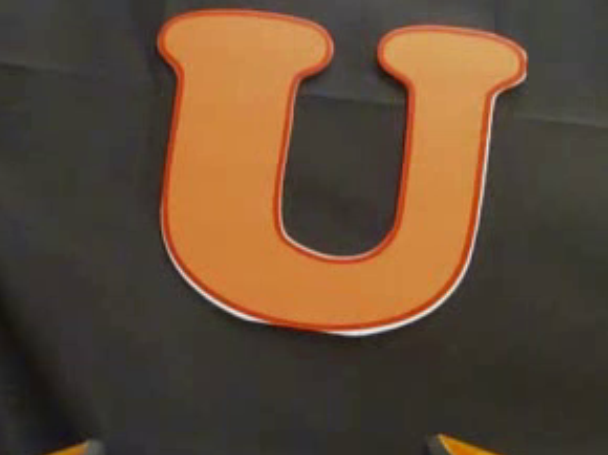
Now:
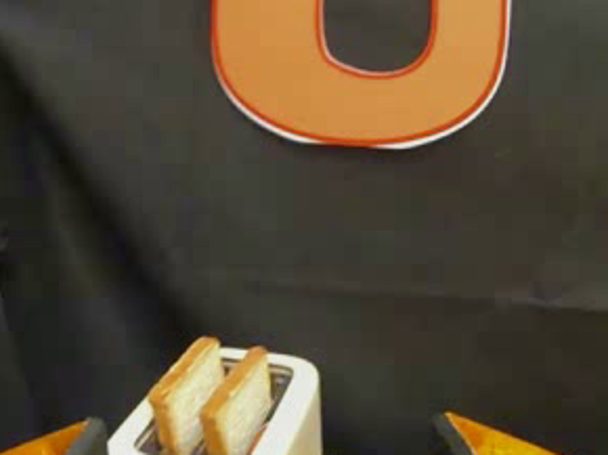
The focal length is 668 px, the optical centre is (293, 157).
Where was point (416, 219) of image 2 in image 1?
[359, 404]
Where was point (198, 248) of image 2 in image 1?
[128, 413]
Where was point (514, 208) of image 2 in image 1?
[464, 398]
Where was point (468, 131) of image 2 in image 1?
[425, 322]
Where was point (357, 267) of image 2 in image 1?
[292, 447]
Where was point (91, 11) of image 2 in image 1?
[38, 151]
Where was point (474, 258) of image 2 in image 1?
[417, 446]
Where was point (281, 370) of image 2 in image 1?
out of view
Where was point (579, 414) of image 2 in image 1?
out of view
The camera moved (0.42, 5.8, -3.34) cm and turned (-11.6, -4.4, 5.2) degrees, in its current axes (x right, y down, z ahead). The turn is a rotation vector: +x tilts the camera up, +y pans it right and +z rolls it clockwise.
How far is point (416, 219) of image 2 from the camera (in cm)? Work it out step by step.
Same point in image 1: (359, 404)
Lens distortion: too large to triangulate
Estimated depth: about 61.0 cm
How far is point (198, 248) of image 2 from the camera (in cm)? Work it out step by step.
Same point in image 1: (128, 413)
Lens distortion: too large to triangulate
Estimated depth: about 66.3 cm
